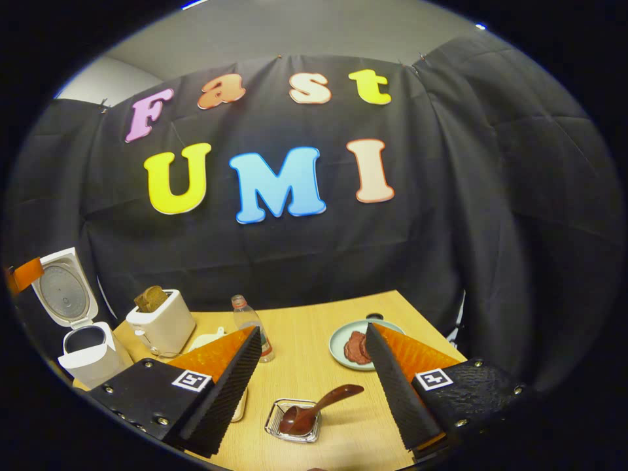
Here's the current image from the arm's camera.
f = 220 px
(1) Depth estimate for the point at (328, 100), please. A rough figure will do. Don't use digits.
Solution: eight hundred millimetres
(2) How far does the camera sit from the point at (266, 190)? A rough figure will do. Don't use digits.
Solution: seven hundred ninety-three millimetres
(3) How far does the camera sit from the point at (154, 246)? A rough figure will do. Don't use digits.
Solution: seven hundred thirty-four millimetres
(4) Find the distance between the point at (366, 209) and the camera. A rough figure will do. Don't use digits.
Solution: eight hundred thirty-seven millimetres
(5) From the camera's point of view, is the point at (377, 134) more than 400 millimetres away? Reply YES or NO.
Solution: YES
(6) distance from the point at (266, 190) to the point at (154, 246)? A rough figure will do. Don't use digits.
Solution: five hundred seventy-seven millimetres
